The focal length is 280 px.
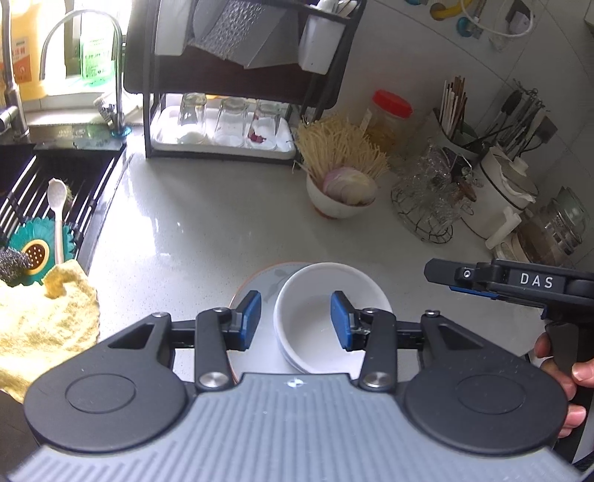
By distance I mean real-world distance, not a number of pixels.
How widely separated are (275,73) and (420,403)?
1.561ft

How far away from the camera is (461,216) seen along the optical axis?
62.2 cm

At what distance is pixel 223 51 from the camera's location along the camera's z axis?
336mm

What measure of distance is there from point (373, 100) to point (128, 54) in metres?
0.496

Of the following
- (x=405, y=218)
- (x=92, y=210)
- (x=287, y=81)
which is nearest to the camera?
(x=92, y=210)

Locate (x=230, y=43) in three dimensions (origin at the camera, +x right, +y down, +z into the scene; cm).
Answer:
(-9.6, -27.7, 32.7)

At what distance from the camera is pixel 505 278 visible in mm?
136

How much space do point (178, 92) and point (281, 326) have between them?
44.5 cm

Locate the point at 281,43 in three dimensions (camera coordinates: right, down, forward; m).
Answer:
(-0.023, -0.287, 0.350)

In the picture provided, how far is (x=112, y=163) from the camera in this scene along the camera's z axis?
413 mm

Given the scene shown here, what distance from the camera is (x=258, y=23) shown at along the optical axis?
30.8cm

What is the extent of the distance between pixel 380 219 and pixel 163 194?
1.266 ft

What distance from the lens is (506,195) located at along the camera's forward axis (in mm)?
503

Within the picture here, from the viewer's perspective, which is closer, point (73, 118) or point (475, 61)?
point (73, 118)

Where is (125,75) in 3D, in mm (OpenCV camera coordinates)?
(-318, -294, 382)

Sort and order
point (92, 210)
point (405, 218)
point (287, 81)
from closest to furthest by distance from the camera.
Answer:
point (92, 210)
point (287, 81)
point (405, 218)

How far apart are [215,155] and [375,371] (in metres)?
0.477

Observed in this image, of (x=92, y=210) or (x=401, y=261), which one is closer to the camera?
(x=92, y=210)

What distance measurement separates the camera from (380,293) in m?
0.277

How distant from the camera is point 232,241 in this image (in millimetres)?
384

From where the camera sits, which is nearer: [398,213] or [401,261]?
[401,261]

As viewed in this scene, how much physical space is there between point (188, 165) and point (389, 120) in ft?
1.355

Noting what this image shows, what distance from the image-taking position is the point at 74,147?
1.313 ft
